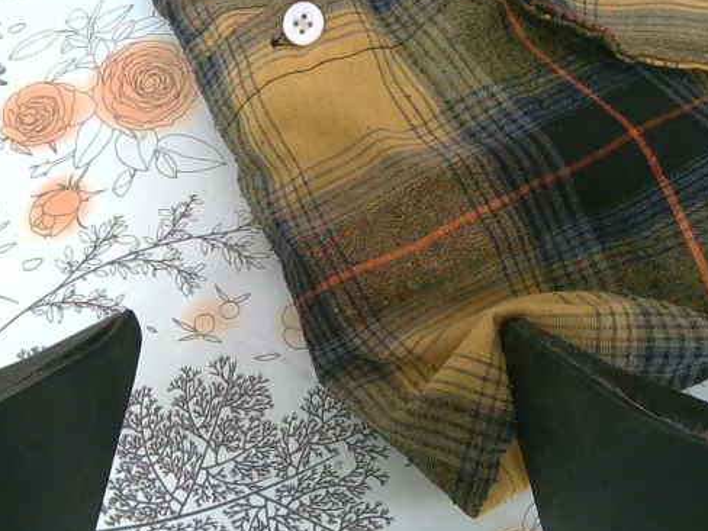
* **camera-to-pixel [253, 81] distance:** 169 millimeters
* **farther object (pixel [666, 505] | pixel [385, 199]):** pixel [385, 199]
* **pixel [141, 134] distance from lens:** 199 millimeters
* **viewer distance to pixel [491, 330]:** 136 millimeters
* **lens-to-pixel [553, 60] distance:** 176 millimeters
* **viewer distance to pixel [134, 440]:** 170 millimeters
